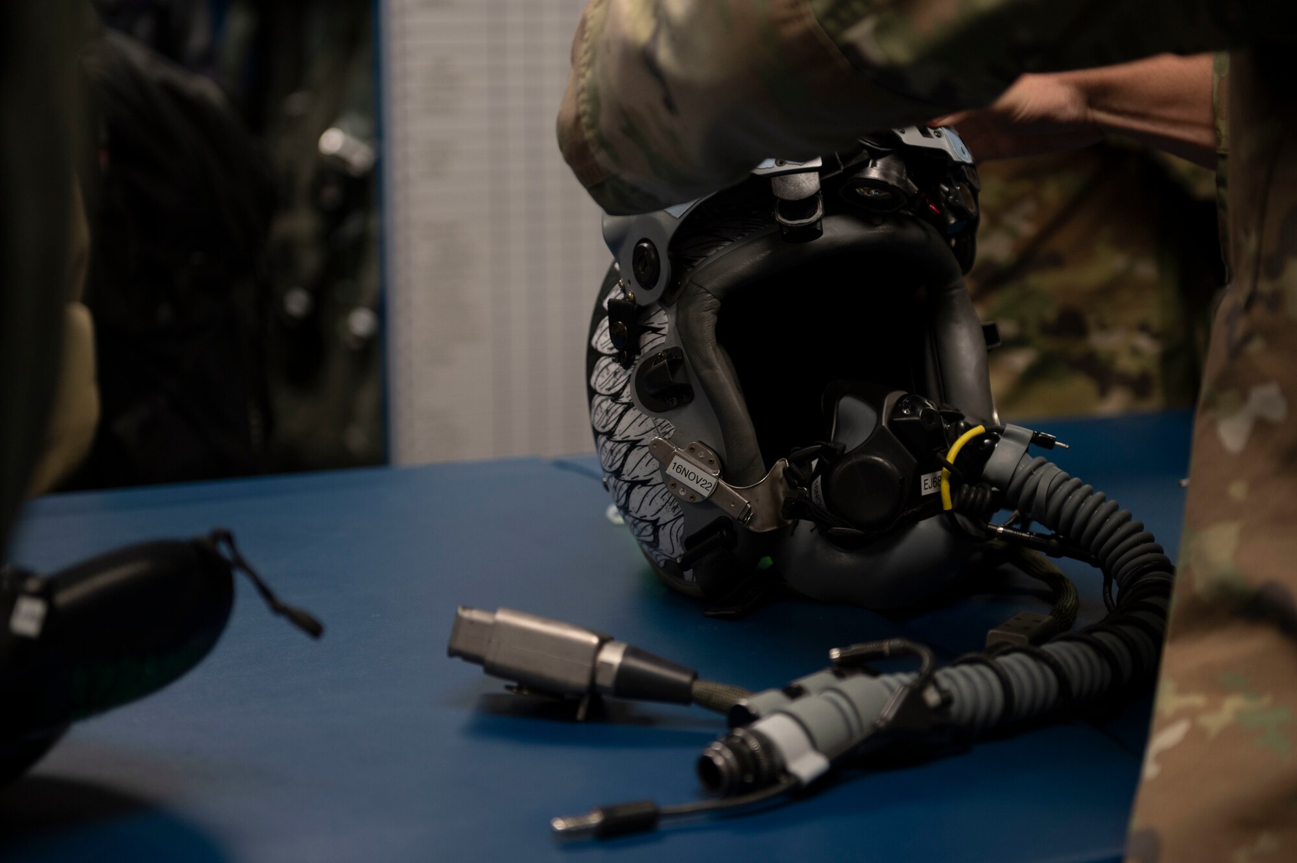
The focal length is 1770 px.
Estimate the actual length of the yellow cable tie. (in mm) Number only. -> 54
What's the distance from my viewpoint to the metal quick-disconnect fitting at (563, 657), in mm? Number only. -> 956
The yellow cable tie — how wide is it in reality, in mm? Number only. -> 5
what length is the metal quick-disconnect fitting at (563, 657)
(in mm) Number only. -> 132
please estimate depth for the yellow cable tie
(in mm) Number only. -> 1069
